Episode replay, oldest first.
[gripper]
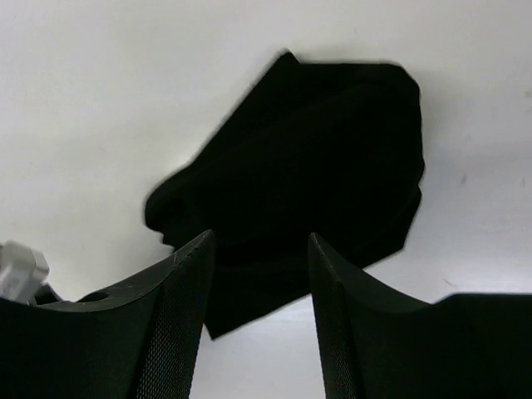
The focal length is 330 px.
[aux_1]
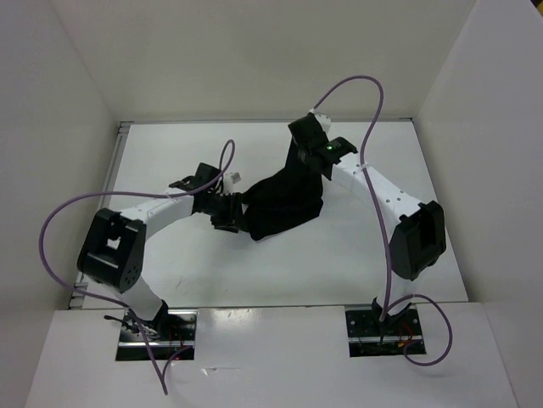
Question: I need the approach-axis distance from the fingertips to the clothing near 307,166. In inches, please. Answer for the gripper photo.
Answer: around 4.8 in

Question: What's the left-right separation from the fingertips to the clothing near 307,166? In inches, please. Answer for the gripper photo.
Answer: right by 1.4 in

